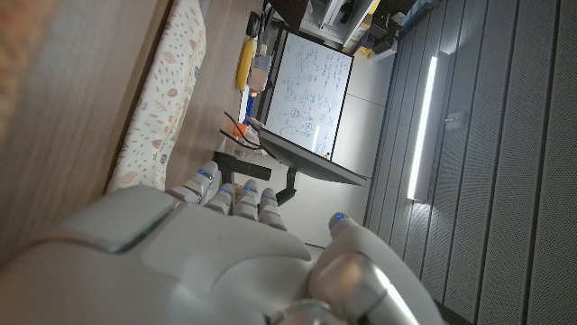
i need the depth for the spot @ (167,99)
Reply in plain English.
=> In camera coordinates, the spot @ (167,99) has a depth of 0.20 m.
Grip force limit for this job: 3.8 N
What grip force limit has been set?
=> 3.8 N
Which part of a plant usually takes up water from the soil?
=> The roots
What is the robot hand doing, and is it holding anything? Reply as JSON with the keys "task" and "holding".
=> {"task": "unclear, the hand is held open near a desk", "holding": null}
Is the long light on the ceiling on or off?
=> On
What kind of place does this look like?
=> An indoor office or lab
